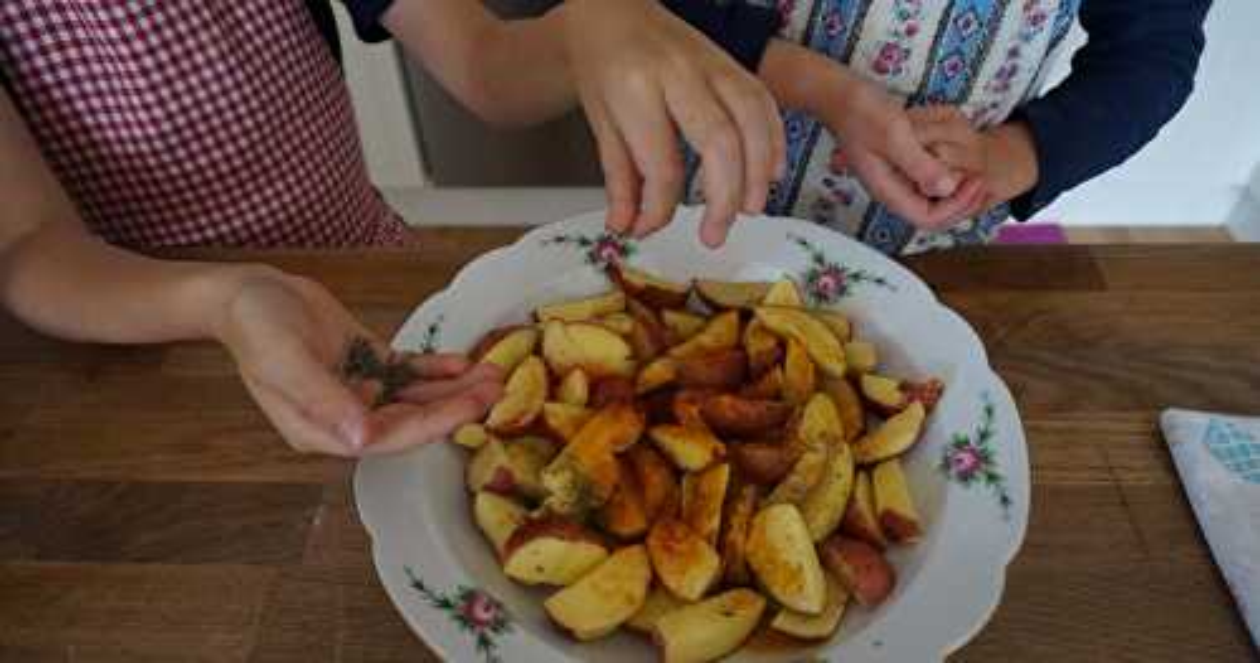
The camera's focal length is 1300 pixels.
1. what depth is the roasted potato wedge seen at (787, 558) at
0.617 meters.
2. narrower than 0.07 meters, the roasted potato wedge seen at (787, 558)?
Yes.
